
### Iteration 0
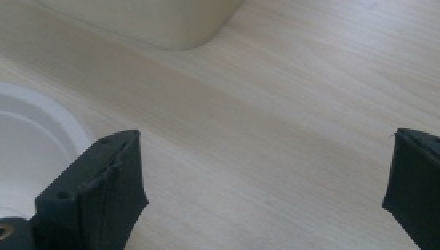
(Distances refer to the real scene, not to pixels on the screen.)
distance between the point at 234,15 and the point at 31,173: 16 cm.

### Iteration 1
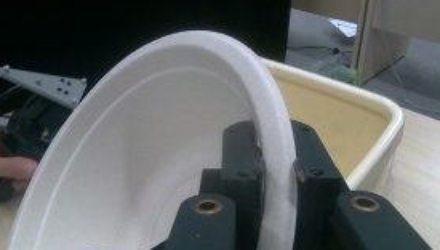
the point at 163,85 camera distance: 18 cm.
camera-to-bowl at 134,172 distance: 19 cm.
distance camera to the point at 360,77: 175 cm.

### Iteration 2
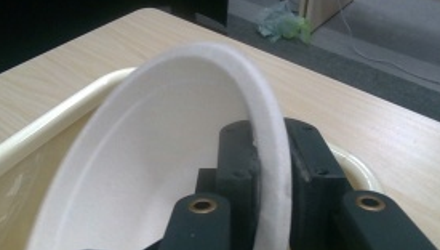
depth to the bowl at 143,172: 19 cm.

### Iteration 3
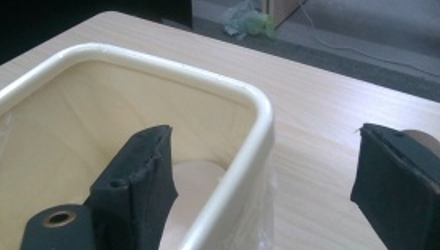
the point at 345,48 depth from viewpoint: 162 cm.
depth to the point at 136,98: 25 cm.

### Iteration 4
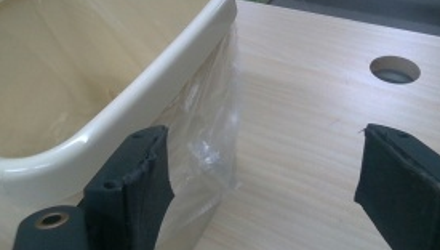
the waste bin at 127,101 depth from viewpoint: 13 cm.
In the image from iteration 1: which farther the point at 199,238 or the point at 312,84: The point at 312,84.
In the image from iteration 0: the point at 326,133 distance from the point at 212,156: 6 cm.
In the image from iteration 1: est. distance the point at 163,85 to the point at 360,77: 175 cm.
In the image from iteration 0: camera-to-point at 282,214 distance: 16 cm.
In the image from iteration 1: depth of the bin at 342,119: 29 cm.
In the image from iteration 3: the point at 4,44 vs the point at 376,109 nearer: The point at 376,109.
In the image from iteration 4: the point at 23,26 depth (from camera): 25 cm.
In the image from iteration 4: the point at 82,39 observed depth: 28 cm.
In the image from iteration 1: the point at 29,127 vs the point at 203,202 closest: The point at 203,202.
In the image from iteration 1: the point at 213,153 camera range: 18 cm.
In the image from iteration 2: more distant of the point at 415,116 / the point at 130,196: The point at 415,116.
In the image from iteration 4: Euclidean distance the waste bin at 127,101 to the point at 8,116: 17 cm.
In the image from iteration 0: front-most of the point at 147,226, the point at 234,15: The point at 147,226.
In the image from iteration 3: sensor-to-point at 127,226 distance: 7 cm.
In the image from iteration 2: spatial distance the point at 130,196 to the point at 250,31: 163 cm.
